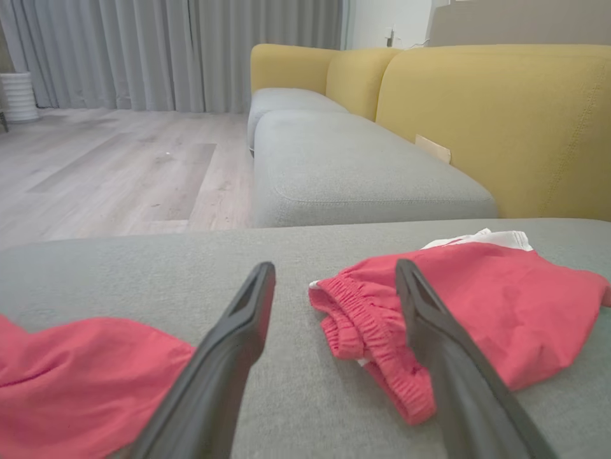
Next: pixel [517, 342] or pixel [198, 143], which is closer to the camera?
Pixel [517, 342].
Pixel [142, 91] — depth? I need it in meters.
3.41 meters.
At what distance from the camera does pixel [182, 93] appear? I need it in meters.
3.46 meters.
Estimate the camera's range to pixel [329, 88]. I need it in meters.
2.59 meters.
From the camera's point of view, is pixel [532, 132] or pixel [142, 415] farther away?
Pixel [532, 132].
Say how far pixel [329, 88] is from pixel [182, 93]. I need it in meters.
1.75 meters.
what is distance between pixel [142, 415] and pixel [517, 342]
I need it in meters.
0.26 meters.
